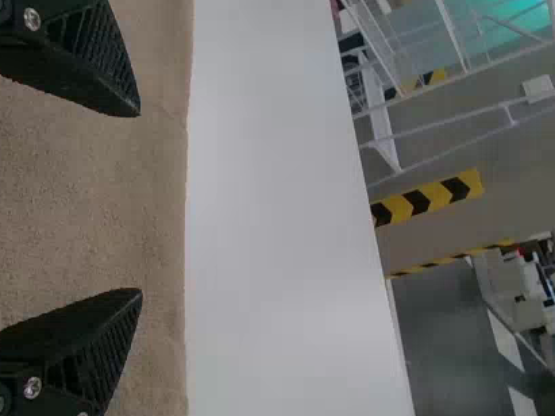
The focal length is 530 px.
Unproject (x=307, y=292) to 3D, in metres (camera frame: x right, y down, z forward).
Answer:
(0.026, 0.072, 0.454)

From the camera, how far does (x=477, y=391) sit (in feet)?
14.93

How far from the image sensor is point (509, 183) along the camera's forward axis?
2279 millimetres

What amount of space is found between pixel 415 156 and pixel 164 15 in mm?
2275

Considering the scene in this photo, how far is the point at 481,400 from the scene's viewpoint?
4592 mm

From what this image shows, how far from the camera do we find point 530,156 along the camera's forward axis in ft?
7.20

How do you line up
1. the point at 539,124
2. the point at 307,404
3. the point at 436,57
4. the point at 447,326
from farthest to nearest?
the point at 447,326 > the point at 436,57 > the point at 539,124 > the point at 307,404

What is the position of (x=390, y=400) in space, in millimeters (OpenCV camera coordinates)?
(115, 195, 531)

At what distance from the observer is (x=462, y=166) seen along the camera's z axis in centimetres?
235.6

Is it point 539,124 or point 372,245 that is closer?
point 372,245

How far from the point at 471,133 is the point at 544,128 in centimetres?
31.8

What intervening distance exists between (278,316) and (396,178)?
218.2cm

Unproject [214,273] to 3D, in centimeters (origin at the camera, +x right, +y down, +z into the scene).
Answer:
(-4.0, 4.2, 35.1)

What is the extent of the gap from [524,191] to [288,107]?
212.0 cm

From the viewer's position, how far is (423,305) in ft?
12.90

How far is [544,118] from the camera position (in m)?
2.21

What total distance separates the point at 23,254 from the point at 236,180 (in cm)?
20.4

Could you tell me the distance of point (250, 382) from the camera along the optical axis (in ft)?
1.13

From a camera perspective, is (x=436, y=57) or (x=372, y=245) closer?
(x=372, y=245)

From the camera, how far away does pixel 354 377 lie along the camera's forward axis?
0.48m

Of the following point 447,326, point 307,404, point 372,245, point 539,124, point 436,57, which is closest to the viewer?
point 307,404

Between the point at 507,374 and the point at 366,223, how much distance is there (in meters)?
6.41

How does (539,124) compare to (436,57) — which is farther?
(436,57)
